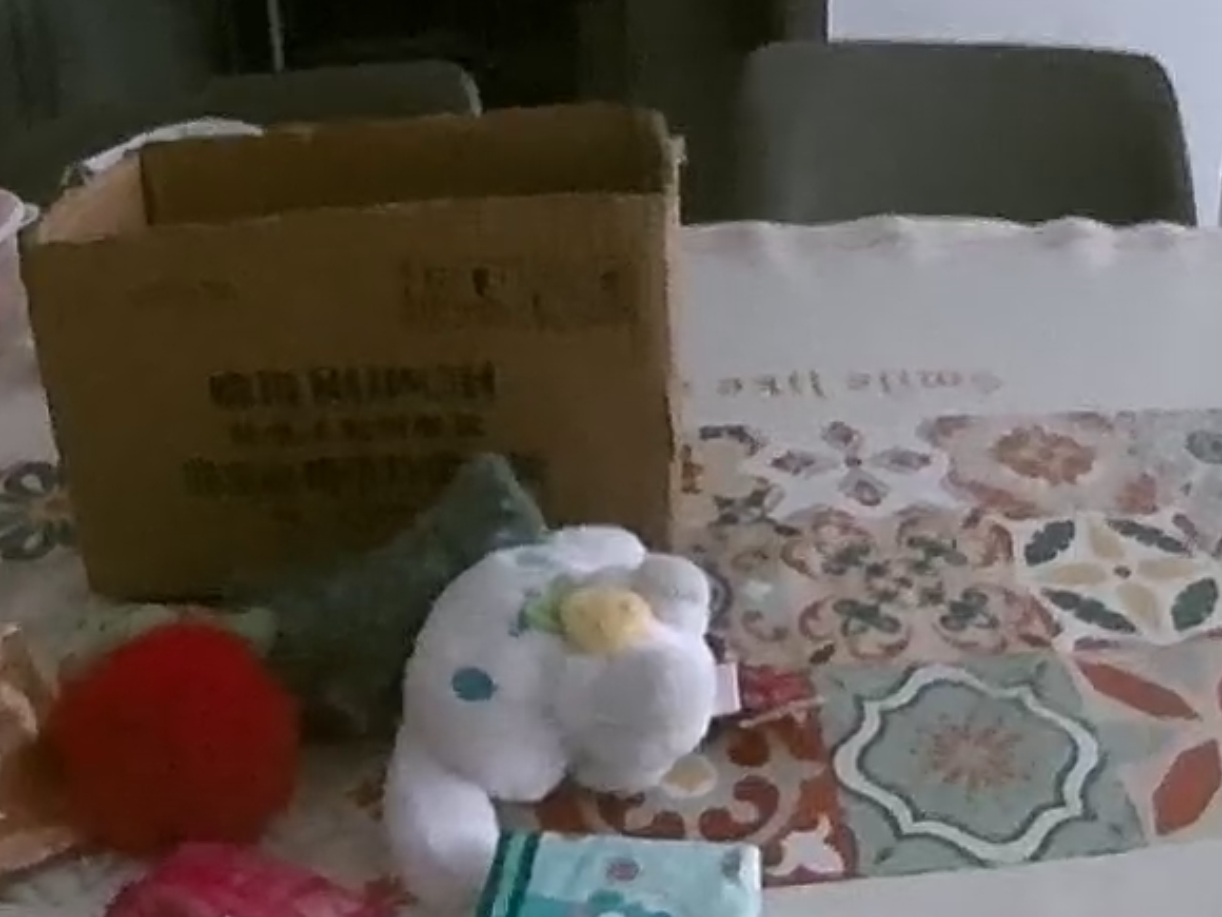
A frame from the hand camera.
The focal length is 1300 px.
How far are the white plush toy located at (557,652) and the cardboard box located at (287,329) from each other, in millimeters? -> They're about 155 mm apart.
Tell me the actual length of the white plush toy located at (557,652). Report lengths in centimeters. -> It measures roughly 10.9 cm.
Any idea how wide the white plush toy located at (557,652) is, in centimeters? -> Something like 7.4 cm.
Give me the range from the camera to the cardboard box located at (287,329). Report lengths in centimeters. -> I'd estimate 42.9 cm.
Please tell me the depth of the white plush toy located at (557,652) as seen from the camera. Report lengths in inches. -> 14.5 in.
